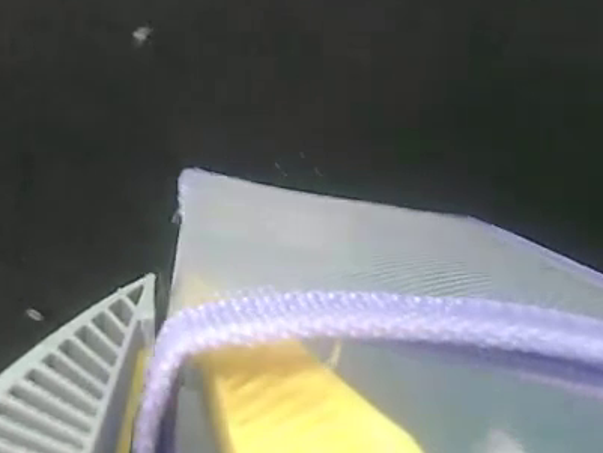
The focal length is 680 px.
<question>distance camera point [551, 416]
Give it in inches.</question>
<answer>6.4 inches</answer>
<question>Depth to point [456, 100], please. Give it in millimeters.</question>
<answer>331 millimeters</answer>
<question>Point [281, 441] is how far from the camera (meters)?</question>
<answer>0.091 meters</answer>
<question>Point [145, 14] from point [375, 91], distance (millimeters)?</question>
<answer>111 millimeters</answer>
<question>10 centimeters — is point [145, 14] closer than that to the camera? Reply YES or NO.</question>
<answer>NO</answer>
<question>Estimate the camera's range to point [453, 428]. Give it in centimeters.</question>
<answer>16.6 centimeters</answer>
